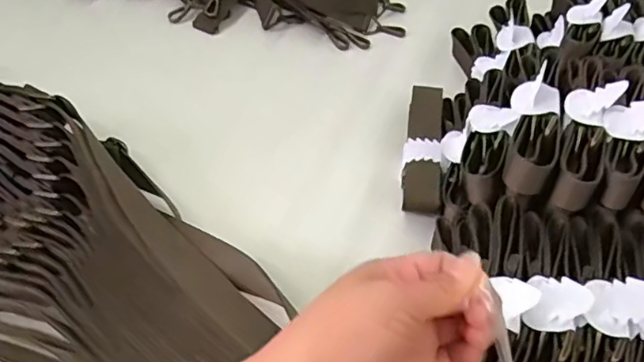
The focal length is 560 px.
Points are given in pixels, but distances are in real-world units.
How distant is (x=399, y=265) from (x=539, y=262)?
0.213 m

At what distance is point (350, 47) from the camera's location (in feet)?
2.620

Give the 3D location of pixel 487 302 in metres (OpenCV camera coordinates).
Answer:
(0.081, 0.060, 0.273)

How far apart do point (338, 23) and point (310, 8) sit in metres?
0.049

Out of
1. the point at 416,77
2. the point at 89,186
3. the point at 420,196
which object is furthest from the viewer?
the point at 416,77

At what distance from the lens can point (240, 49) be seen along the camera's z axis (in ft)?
2.601

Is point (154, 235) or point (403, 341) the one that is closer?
point (403, 341)

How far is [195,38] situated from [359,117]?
0.905 feet

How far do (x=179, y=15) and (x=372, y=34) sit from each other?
28.5 cm

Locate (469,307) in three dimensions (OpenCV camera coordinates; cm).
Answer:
(7.3, 6.3, 27.4)

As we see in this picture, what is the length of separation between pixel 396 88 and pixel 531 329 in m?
0.400

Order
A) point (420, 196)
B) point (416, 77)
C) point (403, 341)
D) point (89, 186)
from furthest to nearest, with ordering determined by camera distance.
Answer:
point (416, 77), point (420, 196), point (89, 186), point (403, 341)

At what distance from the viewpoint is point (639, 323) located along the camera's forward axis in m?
0.405

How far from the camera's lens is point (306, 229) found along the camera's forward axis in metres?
0.563

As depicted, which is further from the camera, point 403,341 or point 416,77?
point 416,77

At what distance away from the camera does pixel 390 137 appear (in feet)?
2.189

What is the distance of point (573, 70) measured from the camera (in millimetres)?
576

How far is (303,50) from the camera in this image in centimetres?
80.2

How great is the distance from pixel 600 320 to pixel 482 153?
0.200 meters

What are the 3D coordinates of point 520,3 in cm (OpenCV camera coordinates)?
(27.3, -24.5, 76.5)

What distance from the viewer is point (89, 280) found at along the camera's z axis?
1.548 feet

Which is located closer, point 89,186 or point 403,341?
point 403,341

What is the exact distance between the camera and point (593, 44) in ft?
2.056
